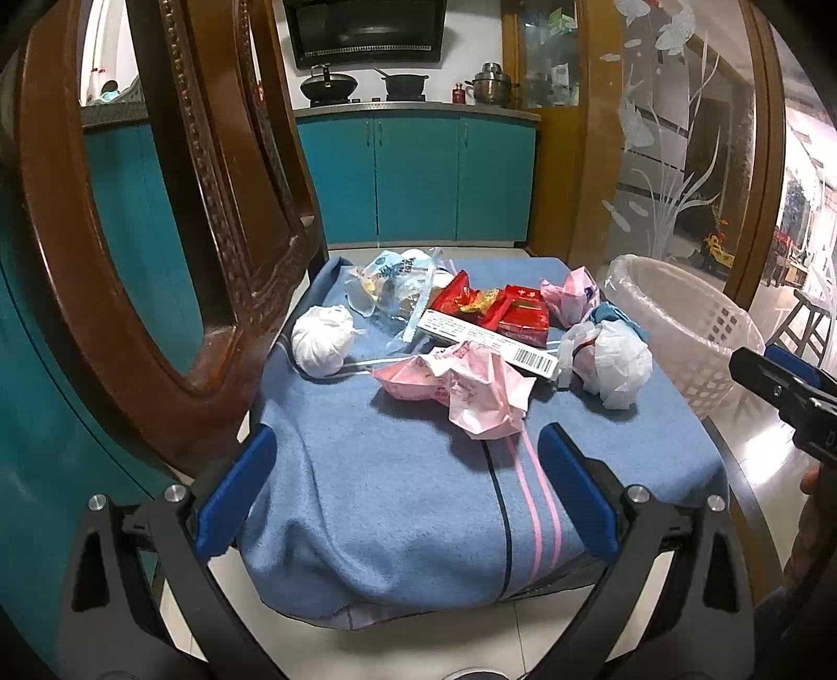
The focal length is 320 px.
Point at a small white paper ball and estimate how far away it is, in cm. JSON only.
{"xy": [322, 340], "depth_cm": 27.3}
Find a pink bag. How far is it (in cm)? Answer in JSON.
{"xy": [570, 296], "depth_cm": 31.5}
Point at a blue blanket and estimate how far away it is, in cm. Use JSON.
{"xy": [408, 492], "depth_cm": 19.7}
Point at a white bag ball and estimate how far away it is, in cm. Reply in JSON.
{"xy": [620, 364], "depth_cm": 21.1}
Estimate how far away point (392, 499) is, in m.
0.193
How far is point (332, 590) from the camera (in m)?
0.156
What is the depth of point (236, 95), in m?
0.198
